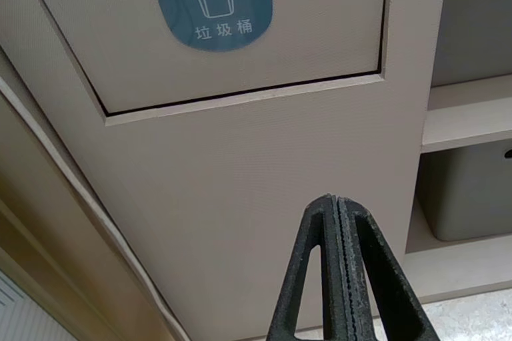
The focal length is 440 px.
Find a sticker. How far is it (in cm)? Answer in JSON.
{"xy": [216, 14], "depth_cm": 41.1}
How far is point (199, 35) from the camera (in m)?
0.425
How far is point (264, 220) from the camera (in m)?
0.624
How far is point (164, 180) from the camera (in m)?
0.545
